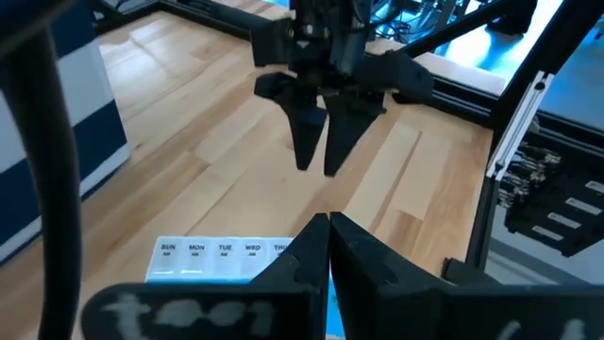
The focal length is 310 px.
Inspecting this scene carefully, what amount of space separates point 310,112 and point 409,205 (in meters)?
0.172

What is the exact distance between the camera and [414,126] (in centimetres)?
48.7

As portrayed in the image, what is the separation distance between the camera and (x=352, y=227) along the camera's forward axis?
9.1 cm

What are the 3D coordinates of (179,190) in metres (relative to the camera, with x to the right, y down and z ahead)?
(-0.150, 0.021, 0.368)

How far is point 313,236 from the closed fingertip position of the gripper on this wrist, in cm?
2.7

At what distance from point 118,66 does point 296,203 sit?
16.29 inches

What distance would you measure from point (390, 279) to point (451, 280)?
30.1 centimetres

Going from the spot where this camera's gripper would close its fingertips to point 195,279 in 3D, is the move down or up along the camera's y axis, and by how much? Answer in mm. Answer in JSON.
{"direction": "down", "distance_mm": 75}

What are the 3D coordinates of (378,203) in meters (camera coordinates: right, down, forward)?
(0.092, 0.038, 0.379)

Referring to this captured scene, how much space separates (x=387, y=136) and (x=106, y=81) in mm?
366

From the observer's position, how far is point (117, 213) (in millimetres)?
340

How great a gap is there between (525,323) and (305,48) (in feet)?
0.775

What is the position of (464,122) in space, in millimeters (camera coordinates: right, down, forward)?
(267, -84, 505)

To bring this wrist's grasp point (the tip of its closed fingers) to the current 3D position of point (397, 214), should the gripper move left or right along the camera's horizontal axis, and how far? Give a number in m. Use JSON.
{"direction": "right", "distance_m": 0.103}

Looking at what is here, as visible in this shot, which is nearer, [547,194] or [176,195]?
[176,195]

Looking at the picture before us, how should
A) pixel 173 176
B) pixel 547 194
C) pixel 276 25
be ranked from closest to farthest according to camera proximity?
pixel 276 25 → pixel 173 176 → pixel 547 194

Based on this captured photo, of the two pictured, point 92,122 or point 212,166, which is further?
point 212,166

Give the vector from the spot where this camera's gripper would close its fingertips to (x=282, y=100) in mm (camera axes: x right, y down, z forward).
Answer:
(-32, -93, 206)

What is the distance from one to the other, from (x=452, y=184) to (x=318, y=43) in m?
0.282

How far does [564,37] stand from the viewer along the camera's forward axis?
0.375 m

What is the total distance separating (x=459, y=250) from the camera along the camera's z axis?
1.135 feet

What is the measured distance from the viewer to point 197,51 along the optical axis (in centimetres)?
58.1

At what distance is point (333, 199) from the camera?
37.8cm

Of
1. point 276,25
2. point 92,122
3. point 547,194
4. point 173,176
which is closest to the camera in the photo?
point 276,25

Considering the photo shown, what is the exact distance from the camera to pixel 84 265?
0.978 ft

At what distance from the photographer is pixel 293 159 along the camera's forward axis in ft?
1.372

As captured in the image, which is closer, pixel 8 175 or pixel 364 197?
pixel 8 175
